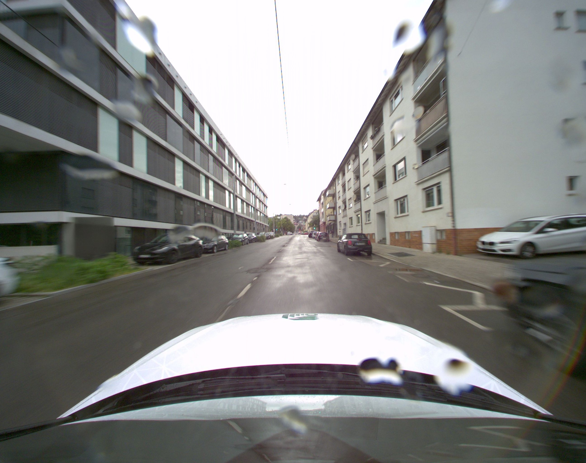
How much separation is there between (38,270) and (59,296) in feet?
9.09

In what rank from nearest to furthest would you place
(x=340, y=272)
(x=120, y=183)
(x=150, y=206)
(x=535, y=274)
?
1. (x=535, y=274)
2. (x=340, y=272)
3. (x=120, y=183)
4. (x=150, y=206)

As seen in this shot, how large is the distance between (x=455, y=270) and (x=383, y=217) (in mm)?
13706

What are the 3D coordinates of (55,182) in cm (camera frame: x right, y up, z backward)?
(-1222, 241, -1112)

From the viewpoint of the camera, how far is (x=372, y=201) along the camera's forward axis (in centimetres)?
2261

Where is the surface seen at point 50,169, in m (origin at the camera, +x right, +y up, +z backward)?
(-12.57, 3.07, -11.17)

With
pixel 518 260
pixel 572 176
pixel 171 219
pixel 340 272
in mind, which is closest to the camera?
pixel 518 260

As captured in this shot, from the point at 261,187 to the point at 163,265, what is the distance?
60281mm

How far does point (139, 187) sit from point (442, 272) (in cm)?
1972

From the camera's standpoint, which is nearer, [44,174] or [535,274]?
[535,274]

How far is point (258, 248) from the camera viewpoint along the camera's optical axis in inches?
854

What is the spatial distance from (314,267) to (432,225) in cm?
774

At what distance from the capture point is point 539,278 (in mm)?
2574

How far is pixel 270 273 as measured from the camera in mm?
7982

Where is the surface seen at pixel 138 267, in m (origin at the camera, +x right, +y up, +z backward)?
(-6.95, -1.62, -9.64)

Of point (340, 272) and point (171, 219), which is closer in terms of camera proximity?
point (340, 272)

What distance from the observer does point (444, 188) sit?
11.5 metres

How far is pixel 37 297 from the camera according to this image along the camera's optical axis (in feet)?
18.5

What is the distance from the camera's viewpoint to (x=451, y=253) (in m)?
10.8

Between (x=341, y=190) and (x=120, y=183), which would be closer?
(x=120, y=183)

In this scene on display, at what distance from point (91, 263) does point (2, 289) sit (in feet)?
8.81

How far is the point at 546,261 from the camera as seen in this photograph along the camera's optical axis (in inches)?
102

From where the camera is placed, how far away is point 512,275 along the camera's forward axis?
113 inches
